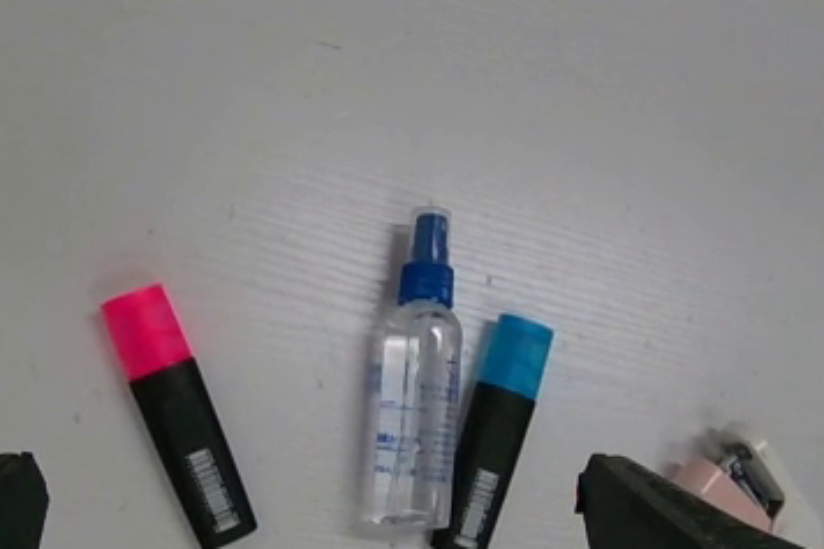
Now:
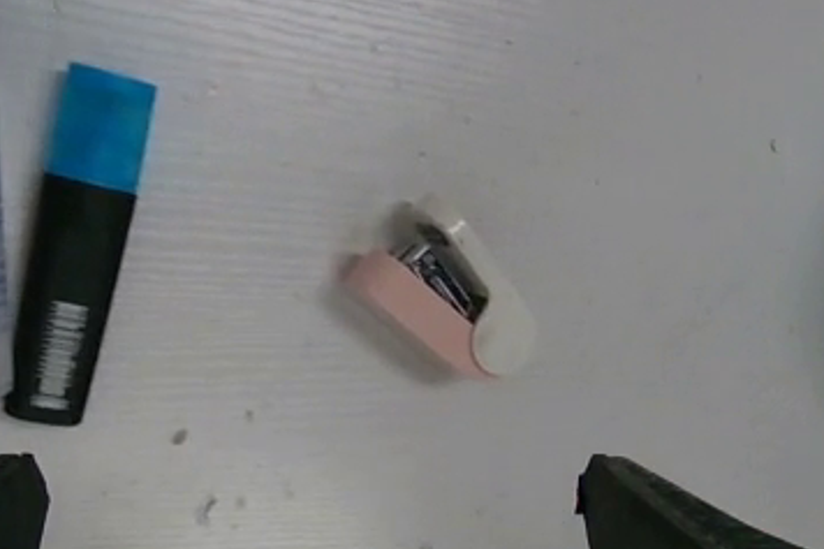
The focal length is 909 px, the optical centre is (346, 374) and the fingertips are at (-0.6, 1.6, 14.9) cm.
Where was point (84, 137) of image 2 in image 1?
[505, 360]
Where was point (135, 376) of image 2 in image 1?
[519, 536]
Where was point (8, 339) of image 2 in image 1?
[449, 489]
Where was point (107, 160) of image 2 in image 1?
[519, 375]
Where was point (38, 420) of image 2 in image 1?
out of view
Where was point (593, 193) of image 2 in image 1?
out of view
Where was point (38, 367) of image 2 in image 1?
[462, 515]
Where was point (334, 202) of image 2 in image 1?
[659, 424]
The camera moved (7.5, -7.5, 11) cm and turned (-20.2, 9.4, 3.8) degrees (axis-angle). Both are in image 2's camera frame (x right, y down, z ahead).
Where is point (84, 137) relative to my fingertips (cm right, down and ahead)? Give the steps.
Same point in image 1: (505, 360)
Lens distortion: small
Corrected for the turn = (505, 360) rotated by (20.2, -9.4, -3.8) degrees = (346, 20)
Shift in x = 346 - 84 = 262 px
Pixels from centre = 346 - 346 = 0 px
Depth = (focal length * move right - pixels from centre * move ahead) / shift = (909 * 7.5 - 0 * 11) / 262 = (6817.5 - 0) / 262 = 6817.5 / 262 = 26.0 cm
Right of the camera = (x - centre x) * depth / focal length = (84 - 346) * 26.0 / 909 = -7.5 cm
Down from the camera = (y - centre y) * depth / focal length = (137 - 374) * 26.0 / 909 = -6.8 cm
From the fingertips = (right, down, depth) - fingertips = (-7.5, -6.8, 26.0) - (-0.6, 1.6, 14.9) = (-6.9, -8.4, 11.1) cm
Between the fingers? no
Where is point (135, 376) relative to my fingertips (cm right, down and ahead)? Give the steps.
Same point in image 1: (519, 536)
Lens distortion: small
Corrected for the turn = (519, 536) rotated by (20.2, -9.4, -3.8) degrees = (366, 205)
Shift in x = 366 - 135 = 231 px
Pixels from centre = 366 - 346 = 20 px
Depth = (focal length * move right - pixels from centre * move ahead) / shift = (909 * 7.5 - 20 * 11) / 231 = (6817.5 - 220) / 231 = 6597.5 / 231 = 28.6 cm
Right of the camera = (x - centre x) * depth / focal length = (135 - 346) * 28.6 / 909 = -6.6 cm
Down from the camera = (y - centre y) * depth / focal length = (376 - 374) * 28.6 / 909 = 0.1 cm
From the fingertips = (right, down, depth) - fingertips = (-6.6, 0.1, 28.6) - (-0.6, 1.6, 14.9) = (-6.0, -1.5, 13.7) cm
Between the fingers? no
